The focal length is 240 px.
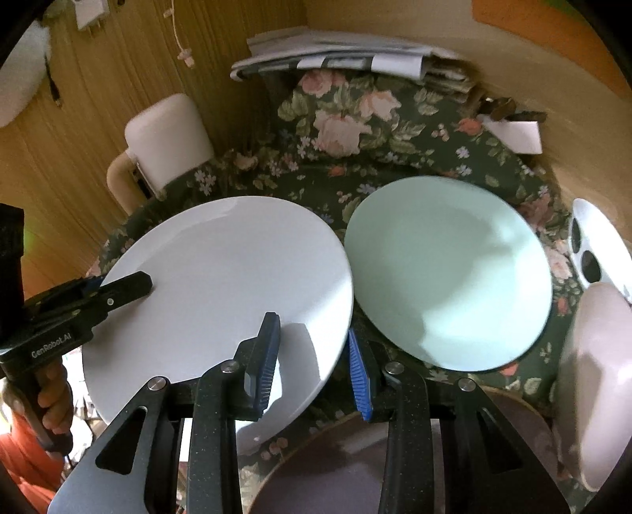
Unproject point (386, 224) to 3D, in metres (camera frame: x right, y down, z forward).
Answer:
(0.067, -0.033, 0.205)

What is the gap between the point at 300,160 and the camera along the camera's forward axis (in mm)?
273

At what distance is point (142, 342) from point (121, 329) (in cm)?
2.5

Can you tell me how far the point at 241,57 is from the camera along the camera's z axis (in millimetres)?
231

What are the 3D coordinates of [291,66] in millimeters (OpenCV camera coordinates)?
(-17, -184, 175)

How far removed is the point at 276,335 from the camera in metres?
0.11

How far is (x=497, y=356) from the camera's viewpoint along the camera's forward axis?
11.4 centimetres

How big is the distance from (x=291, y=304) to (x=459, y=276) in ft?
0.44

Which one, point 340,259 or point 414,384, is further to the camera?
point 340,259

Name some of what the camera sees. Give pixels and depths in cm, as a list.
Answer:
- flowered worktop (356, 131): 20.7 cm
- white plate (221, 285): 15.8 cm
- green plate (446, 277): 16.8 cm

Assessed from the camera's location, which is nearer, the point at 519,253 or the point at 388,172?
the point at 519,253

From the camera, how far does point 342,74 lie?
17.9 cm

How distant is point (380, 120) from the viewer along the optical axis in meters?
0.19

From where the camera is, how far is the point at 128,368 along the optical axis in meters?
0.12

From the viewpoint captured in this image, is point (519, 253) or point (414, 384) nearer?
point (414, 384)

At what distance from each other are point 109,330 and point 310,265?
0.536ft

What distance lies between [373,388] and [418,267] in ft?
0.43

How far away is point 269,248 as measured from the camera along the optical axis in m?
0.16
